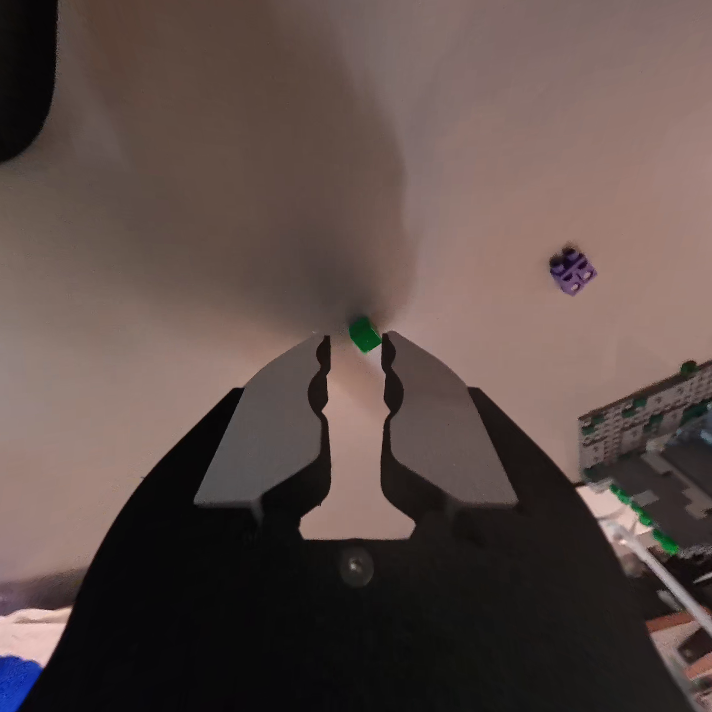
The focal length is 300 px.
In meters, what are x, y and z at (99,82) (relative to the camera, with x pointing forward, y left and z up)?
(0.096, 0.082, 0.088)

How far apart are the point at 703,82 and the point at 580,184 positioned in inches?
2.12

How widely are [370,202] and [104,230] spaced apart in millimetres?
107

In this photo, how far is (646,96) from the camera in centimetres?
12.2

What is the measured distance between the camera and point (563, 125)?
0.405 feet

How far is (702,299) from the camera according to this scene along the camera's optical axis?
187 millimetres

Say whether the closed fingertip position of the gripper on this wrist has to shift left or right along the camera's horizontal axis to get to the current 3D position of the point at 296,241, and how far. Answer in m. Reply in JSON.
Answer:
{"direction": "left", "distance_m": 0.026}

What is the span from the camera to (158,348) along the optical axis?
0.148 meters

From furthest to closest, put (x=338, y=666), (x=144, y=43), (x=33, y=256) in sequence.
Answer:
1. (x=33, y=256)
2. (x=144, y=43)
3. (x=338, y=666)

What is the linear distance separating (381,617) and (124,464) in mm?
207

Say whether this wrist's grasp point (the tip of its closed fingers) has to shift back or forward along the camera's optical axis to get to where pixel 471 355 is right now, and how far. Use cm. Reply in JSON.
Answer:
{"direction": "forward", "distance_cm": 3.9}

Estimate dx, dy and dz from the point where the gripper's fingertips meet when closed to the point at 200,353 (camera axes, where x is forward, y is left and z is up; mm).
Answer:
(9, 80, -7)

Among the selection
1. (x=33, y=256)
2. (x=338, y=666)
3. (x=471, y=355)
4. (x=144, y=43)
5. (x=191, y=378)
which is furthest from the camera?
(x=471, y=355)

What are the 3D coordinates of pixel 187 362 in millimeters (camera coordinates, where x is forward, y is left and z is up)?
(155, 87, -3)

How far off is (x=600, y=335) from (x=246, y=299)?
0.213 meters

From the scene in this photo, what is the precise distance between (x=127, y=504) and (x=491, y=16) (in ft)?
0.589

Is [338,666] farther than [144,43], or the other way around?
[144,43]

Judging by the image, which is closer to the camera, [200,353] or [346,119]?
[346,119]

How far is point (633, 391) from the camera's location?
0.227m

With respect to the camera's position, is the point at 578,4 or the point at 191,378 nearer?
the point at 578,4

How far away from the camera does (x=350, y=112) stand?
0.110 m

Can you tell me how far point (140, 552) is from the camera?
5.5 cm

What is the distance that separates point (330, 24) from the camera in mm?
97

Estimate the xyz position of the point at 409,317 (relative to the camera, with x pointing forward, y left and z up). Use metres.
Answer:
(0.162, -0.029, 0.021)

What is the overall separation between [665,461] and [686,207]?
21.7 centimetres

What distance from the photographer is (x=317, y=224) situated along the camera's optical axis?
0.129 m

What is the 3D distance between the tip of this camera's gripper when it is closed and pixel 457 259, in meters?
0.064
